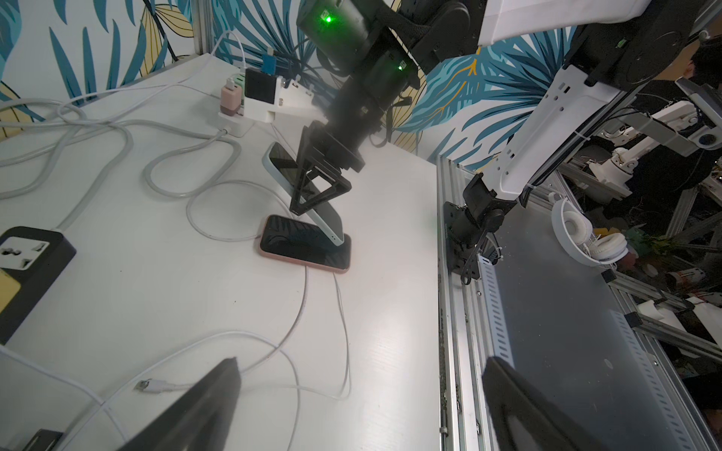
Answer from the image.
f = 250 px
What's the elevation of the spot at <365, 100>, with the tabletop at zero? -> Roughly 24.3cm
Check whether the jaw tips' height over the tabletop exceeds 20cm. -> Yep
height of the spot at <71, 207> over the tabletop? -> Roughly 0.0cm
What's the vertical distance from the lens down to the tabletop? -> Roughly 36.2cm
